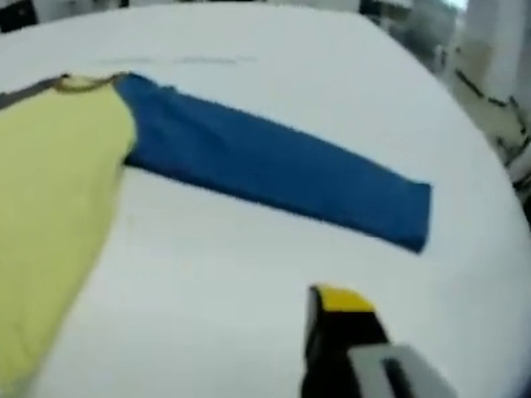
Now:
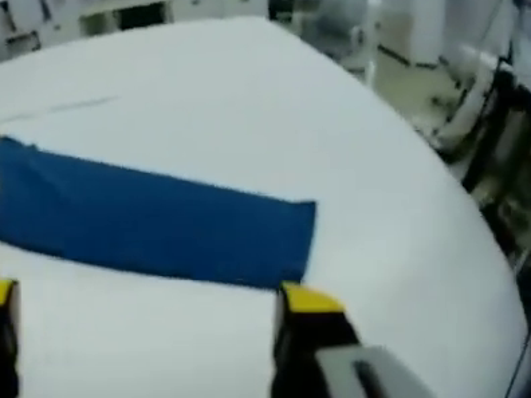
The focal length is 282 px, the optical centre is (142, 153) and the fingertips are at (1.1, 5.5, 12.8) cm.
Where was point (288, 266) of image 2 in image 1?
[413, 230]
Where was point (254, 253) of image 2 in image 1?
[388, 215]
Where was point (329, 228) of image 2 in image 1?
[442, 209]
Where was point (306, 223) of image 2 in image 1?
[424, 200]
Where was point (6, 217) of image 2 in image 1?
[152, 148]
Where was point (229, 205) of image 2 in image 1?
[366, 171]
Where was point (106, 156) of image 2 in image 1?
[249, 108]
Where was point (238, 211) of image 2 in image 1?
[368, 177]
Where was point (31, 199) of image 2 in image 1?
[180, 134]
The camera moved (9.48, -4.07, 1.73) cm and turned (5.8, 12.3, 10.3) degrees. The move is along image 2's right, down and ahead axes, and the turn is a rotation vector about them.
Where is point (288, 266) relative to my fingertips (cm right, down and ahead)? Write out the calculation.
In image 1: (413, 230)
Lens distortion: too large to triangulate
Depth ≈ 17.4 cm
Right of the camera ≈ 10.7 cm
Down from the camera ≈ 8.2 cm
From the fingertips = (right, down, depth) − fingertips = (10.7, 8.2, 17.4) − (1.1, 5.5, 12.8) = (9.6, 2.7, 4.6) cm
Between the fingers? no
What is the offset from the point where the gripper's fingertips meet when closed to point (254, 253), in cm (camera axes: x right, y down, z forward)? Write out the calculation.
In image 1: (388, 215)
Lens distortion: too large to triangulate
Depth ≈ 19.2 cm
Right of the camera ≈ 8.5 cm
Down from the camera ≈ 7.6 cm
From the fingertips = (right, down, depth) − fingertips = (8.5, 7.6, 19.2) − (1.1, 5.5, 12.8) = (7.4, 2.1, 6.4) cm
Between the fingers? no
